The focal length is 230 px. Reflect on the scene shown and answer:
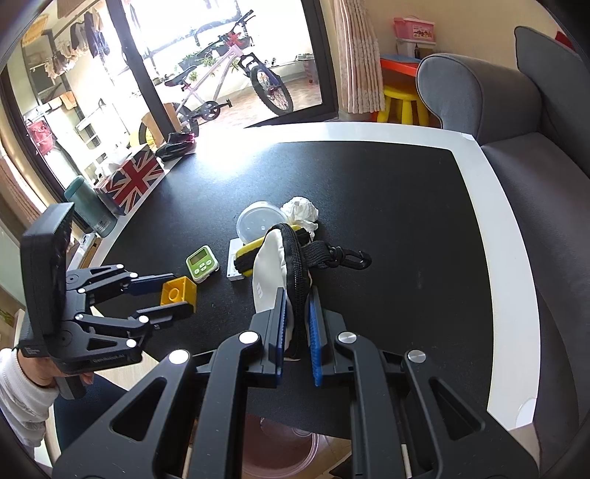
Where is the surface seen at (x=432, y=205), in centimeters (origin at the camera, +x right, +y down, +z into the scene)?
(18.6, -4.5, 26.4)

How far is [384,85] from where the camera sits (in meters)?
1.05

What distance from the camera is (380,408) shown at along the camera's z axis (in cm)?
4.4

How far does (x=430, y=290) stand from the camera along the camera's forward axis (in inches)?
7.83

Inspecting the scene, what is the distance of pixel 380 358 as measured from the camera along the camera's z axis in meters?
0.07

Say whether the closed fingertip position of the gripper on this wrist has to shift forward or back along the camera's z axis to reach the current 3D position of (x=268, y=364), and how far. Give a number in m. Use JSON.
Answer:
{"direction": "back", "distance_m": 0.062}

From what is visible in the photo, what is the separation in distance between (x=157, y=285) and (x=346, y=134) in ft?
1.37

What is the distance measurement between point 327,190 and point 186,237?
227 mm

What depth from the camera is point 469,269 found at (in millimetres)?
198

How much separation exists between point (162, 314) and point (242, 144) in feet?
1.41

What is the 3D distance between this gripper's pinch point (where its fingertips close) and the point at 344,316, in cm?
9.8

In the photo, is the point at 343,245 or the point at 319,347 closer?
the point at 319,347

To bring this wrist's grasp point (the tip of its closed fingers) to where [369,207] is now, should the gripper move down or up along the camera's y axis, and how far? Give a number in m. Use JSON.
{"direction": "up", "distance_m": 0.077}

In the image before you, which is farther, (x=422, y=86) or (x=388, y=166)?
(x=422, y=86)

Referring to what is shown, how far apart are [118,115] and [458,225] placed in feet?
11.28

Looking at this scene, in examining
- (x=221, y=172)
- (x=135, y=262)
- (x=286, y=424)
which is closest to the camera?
(x=286, y=424)

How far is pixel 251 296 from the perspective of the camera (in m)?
0.24

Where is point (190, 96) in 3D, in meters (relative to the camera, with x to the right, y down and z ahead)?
(-0.748, -1.024, 1.274)

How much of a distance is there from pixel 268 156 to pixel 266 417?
41.6 centimetres

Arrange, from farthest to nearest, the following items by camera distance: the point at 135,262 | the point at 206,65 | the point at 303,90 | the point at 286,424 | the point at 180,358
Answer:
the point at 303,90 → the point at 206,65 → the point at 135,262 → the point at 286,424 → the point at 180,358

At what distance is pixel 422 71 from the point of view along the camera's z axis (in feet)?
1.30

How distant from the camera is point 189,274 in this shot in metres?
0.28

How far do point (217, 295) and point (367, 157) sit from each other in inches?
12.41

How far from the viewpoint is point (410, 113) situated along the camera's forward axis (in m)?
1.03

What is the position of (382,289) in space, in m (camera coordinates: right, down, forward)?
(0.089, 0.051, 0.214)

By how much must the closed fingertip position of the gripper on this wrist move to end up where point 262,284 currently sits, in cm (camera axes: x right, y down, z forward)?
(-2.3, -0.5, 2.6)

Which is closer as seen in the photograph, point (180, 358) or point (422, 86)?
point (180, 358)
